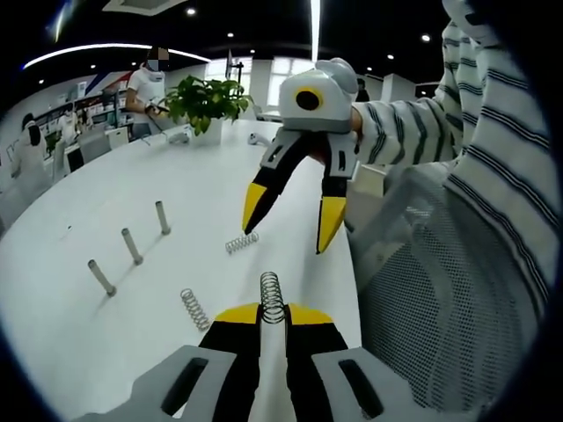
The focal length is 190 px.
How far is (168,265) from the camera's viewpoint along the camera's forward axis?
0.222 metres

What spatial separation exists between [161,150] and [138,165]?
0.644ft

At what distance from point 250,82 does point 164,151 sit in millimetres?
5665

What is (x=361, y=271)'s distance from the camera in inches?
11.06

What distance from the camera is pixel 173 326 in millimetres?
156

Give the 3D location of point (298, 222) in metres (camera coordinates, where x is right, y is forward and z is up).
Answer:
(0.039, 0.343, -0.007)

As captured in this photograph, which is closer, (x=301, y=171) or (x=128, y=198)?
(x=128, y=198)

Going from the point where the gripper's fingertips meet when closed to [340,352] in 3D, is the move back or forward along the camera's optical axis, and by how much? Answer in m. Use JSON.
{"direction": "back", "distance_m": 0.061}

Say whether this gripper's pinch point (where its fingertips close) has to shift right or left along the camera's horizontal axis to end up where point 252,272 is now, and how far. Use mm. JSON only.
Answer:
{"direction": "left", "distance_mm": 37}

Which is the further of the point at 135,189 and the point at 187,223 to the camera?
the point at 135,189

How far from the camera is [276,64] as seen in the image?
14.165ft

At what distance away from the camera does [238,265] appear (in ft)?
0.802

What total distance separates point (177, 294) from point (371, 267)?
28.3 cm

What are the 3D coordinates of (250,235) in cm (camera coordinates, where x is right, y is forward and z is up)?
(-4.2, 28.5, -2.5)

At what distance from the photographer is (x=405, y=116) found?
0.676 ft

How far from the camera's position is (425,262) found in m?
0.179

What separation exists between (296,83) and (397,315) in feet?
0.935

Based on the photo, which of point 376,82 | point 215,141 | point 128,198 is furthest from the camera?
point 376,82

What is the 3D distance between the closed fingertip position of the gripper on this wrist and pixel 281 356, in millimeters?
86

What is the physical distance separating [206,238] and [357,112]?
289mm

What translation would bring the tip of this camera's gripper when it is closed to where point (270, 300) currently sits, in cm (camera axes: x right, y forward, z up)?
(-0.8, 0.6, 0.2)

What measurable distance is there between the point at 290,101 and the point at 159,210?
0.236 meters

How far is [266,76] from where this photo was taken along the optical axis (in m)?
4.559

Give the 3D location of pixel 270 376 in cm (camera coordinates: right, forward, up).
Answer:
(-0.6, 13.0, -15.0)

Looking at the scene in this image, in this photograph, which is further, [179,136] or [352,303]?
[179,136]

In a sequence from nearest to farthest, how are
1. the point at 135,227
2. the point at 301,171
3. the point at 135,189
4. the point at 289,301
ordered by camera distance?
the point at 289,301 → the point at 135,227 → the point at 135,189 → the point at 301,171

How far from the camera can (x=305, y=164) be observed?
64.2 cm
